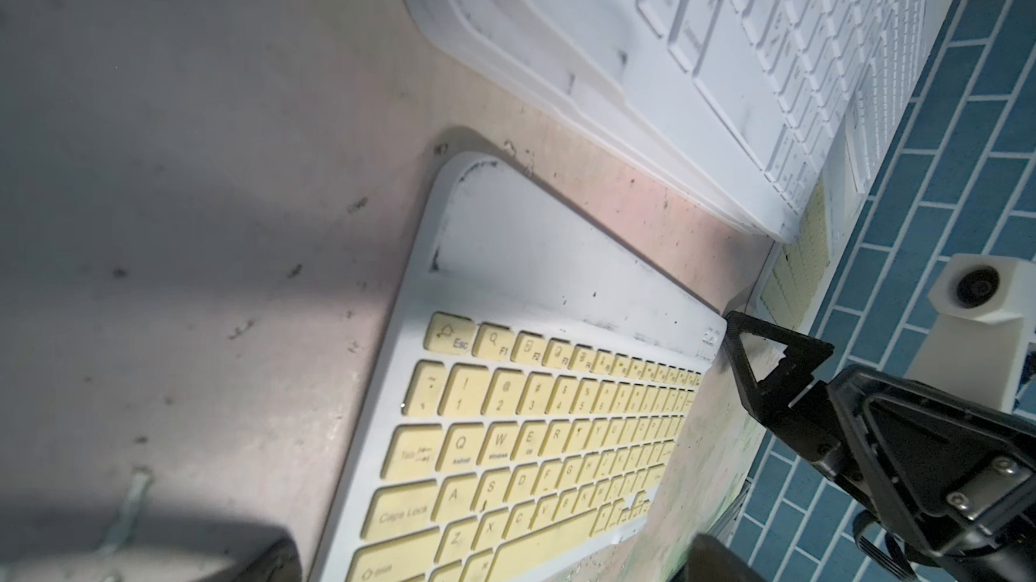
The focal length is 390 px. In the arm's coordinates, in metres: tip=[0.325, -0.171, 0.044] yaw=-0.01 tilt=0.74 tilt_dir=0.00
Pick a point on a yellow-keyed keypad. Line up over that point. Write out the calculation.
Yellow-keyed keypad: at (529, 459)
Going straight down, the gripper lands at: (434, 475)
Offset right in the picture ≈ 0.039 m
Offset up in the picture ≈ -0.022 m (measured in the arm's xy plane; from this camera angle, the point appears above the landing spot)
Picture right, in the arm's axes = (cos(yaw), sin(yaw)) = (cos(-0.01), sin(-0.01)) = (1.000, -0.010)
Picture up, in the arm's axes = (-sin(yaw), cos(yaw)) = (0.010, 1.000)
Move = offset right × picture right + offset up × picture up = 0.039 × (1.000, -0.010) + (-0.022) × (0.010, 1.000) = (0.039, -0.022) m
New position = tip + move = (0.325, -0.171) + (0.039, -0.022) = (0.364, -0.193) m
Distance to move = √(0.039² + (-0.022)²) = 0.045 m
Lined up already (within 0.02 m)? 0.045 ≥ 0.02, so no
